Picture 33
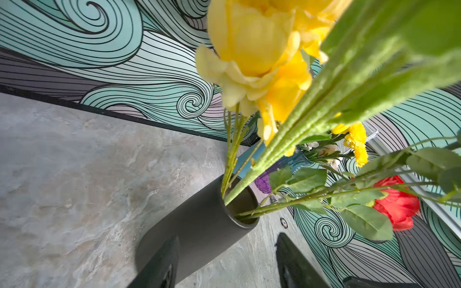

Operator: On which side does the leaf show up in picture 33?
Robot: right
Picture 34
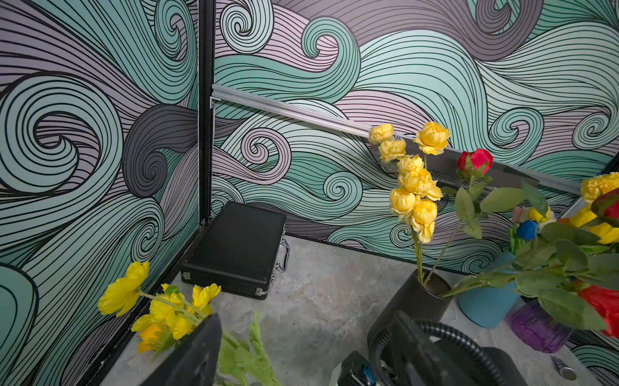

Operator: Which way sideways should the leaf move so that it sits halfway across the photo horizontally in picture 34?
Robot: left
